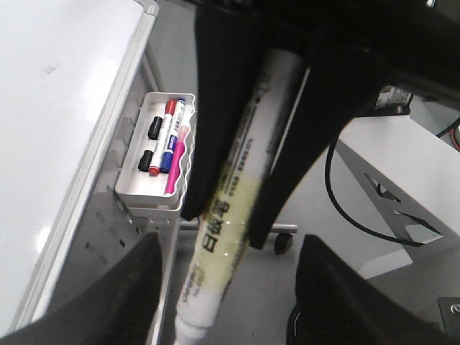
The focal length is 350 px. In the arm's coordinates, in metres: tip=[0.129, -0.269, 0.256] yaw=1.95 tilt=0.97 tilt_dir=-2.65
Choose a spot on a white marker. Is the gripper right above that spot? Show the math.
White marker: at (230, 208)
Where the gripper would land: (231, 266)
Offset right in the image ≈ 0.001 m
Offset up in the image ≈ 0.016 m
Image right, in the arm's axes = (cos(yaw), sin(yaw)) = (cos(1.95), sin(1.95)) = (-0.370, 0.929)
Image up, in the arm's axes = (-sin(yaw), cos(yaw)) = (-0.929, -0.370)
Move = offset right × image right + offset up × image up = 0.001 × (-0.370, 0.929) + 0.016 × (-0.929, -0.370) = (-0.015, -0.005) m
New position = tip + move = (0.129, -0.269) + (-0.015, -0.005) = (0.114, -0.274) m
Length of the move = √((-0.015)² + (-0.005)²) = 0.016 m
Lined up (within 0.02 m)? 0.016 < 0.02, so yes
